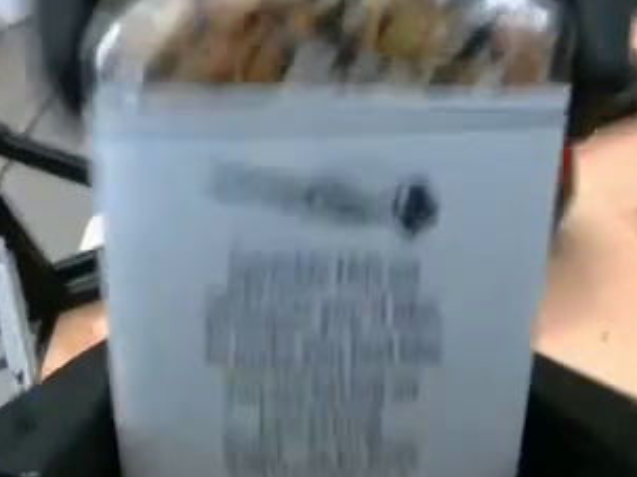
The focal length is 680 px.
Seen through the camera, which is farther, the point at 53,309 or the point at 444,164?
the point at 53,309

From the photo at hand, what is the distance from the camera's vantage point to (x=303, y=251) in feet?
0.211

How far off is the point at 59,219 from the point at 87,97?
3.165 m

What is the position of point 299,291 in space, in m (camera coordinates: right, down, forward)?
(-0.002, 0.005, 0.066)

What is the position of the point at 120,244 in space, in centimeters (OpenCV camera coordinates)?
(-1.9, 0.1, 6.4)

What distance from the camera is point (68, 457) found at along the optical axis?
0.063 m

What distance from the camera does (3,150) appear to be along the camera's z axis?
0.584 m

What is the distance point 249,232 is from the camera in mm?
64

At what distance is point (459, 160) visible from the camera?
64mm

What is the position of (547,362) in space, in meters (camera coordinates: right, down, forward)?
(0.029, 0.016, 0.091)

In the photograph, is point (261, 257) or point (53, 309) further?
point (53, 309)

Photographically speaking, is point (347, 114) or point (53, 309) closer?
point (347, 114)

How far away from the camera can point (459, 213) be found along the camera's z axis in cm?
6.5

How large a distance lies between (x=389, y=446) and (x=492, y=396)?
12 mm

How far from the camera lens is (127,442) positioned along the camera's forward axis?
0.070m

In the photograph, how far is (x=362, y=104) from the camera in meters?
0.061

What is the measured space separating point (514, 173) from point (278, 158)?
22mm

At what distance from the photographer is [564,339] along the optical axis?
46.6cm

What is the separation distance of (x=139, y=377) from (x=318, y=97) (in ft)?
0.108
